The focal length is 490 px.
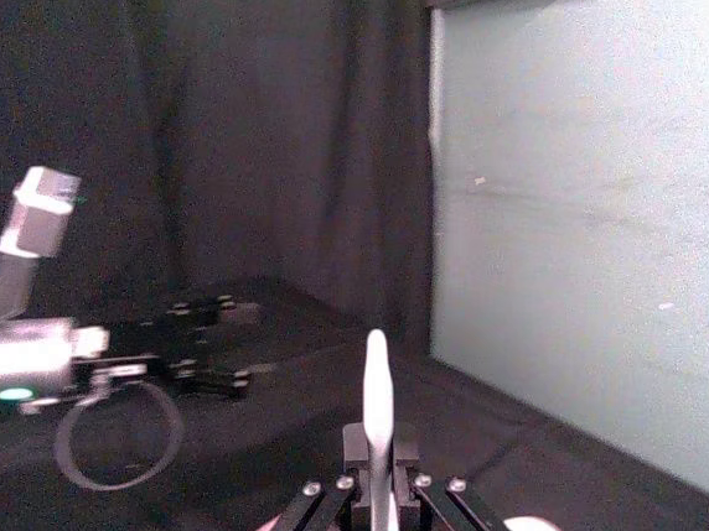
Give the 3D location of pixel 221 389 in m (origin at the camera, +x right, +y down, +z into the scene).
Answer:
(-0.104, 0.097, 0.381)

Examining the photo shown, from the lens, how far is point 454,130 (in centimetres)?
88.7

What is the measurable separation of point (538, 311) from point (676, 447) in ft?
0.875

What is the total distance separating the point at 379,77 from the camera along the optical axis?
0.858 metres

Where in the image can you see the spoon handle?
(377, 423)

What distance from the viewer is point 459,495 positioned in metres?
0.121

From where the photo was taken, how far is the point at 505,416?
49.6 centimetres

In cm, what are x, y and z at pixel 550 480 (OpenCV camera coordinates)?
(16.4, 18.0, 41.1)

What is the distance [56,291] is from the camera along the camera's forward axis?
2.492ft

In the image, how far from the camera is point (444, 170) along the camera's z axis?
92.4cm

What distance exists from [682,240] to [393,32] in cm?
55.4

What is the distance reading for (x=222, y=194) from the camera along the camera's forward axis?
0.848m

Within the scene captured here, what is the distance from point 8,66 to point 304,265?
554mm

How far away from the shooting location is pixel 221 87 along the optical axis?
2.574 ft

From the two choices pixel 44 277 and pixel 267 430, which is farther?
pixel 44 277

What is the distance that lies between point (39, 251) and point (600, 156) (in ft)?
2.280

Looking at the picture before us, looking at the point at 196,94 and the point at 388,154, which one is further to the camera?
the point at 388,154
